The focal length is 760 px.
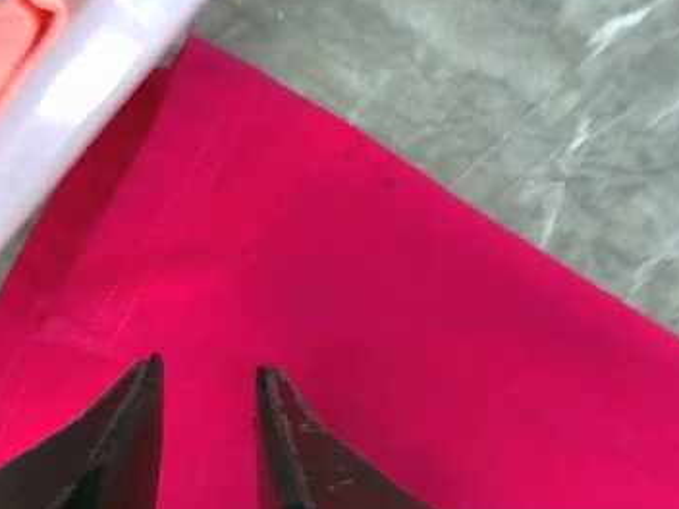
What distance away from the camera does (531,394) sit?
24.2cm

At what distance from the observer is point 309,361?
0.23 meters

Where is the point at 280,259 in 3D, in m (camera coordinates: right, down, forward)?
(-0.018, 0.002, 0.226)

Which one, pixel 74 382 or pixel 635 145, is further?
pixel 635 145

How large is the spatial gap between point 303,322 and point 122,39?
12.8cm

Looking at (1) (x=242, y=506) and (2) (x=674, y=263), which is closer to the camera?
(1) (x=242, y=506)

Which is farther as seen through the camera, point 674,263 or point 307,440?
point 674,263

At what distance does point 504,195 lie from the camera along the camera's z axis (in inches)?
9.41

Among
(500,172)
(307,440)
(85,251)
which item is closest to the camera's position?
(307,440)

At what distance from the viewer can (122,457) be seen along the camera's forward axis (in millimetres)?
102

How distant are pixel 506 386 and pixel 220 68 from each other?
0.425 ft

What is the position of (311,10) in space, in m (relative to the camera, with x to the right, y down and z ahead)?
(-0.009, -0.071, 0.223)

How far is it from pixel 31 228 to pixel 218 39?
7.8 cm

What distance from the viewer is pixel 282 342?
22.8cm

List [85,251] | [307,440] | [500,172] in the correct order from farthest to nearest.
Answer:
[500,172], [85,251], [307,440]

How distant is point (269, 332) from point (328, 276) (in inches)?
0.97

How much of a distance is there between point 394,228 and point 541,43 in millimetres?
70

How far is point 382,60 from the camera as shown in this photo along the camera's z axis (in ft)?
0.75

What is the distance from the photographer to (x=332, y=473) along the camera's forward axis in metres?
0.09

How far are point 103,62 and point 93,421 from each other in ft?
0.18

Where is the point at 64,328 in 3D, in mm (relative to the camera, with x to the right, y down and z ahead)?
(-82, 22, 217)

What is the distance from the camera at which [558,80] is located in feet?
0.78

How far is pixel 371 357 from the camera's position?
23.3 centimetres
